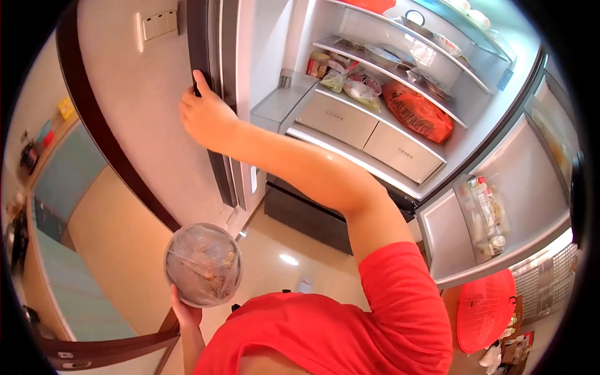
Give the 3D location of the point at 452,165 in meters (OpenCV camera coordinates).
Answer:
(0.647, -0.136, 0.566)

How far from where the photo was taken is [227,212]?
37.43 inches

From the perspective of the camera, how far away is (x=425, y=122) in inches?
21.93

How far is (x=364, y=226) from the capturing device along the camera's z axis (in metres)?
0.22

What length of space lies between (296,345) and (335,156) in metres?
0.24

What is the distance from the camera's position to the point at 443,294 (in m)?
0.57

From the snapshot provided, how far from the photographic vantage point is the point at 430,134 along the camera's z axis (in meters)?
0.58

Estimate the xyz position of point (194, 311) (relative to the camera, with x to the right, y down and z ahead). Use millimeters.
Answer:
(-243, 276, 368)

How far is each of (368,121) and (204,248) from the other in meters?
0.71

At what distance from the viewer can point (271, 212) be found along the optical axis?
138.1 centimetres

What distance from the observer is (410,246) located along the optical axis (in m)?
0.19

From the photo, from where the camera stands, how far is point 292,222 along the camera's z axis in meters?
1.36

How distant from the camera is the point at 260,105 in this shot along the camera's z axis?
46.8cm

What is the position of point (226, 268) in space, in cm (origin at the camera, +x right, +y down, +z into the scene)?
(-15.0, 15.7, 39.3)
